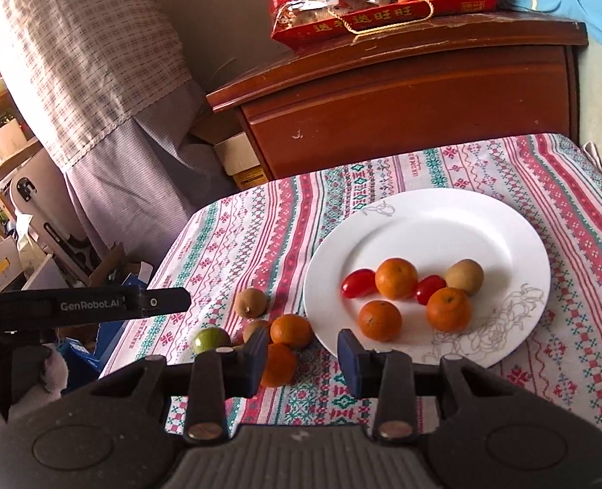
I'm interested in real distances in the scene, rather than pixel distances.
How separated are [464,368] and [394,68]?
34.9 centimetres

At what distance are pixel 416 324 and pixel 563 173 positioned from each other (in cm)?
26.0

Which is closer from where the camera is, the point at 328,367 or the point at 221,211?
the point at 328,367

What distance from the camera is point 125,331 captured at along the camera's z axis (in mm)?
343

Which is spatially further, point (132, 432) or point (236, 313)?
point (236, 313)

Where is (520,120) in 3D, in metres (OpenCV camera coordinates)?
(0.275, -0.160, 0.317)

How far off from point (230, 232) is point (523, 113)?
0.420 metres

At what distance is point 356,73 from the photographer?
1.118ft

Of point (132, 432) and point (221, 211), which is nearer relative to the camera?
point (132, 432)

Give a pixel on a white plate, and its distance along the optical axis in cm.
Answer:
(469, 224), 27.1 cm

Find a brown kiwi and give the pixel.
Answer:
(464, 276)

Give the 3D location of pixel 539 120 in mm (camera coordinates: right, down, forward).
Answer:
(303, -162, 307)

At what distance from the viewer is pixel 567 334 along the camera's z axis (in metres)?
0.160

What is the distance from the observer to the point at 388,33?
29.7 cm

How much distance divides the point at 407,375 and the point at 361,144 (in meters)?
0.368

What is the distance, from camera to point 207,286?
35.6 centimetres

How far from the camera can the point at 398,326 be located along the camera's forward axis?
208 millimetres

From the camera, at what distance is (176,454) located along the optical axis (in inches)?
1.84

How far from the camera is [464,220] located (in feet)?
0.908
